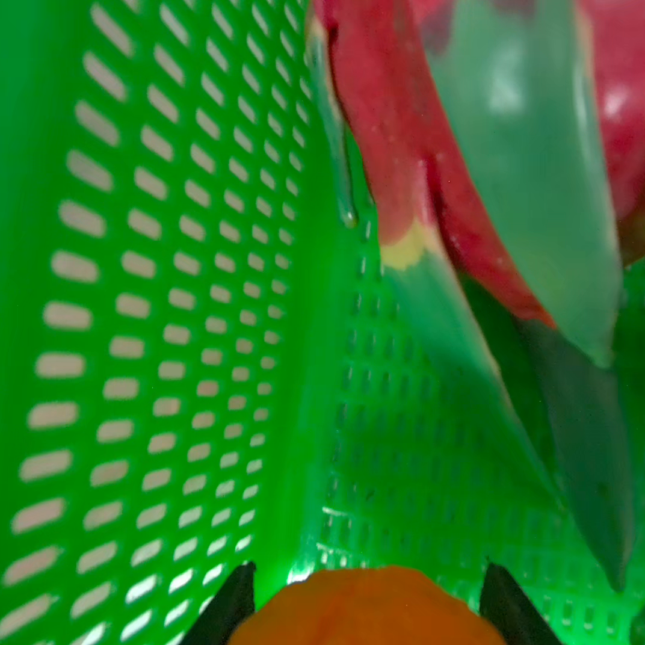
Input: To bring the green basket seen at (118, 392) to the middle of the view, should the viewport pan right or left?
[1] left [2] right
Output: 1
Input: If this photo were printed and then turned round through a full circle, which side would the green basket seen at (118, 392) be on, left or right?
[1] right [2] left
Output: 2
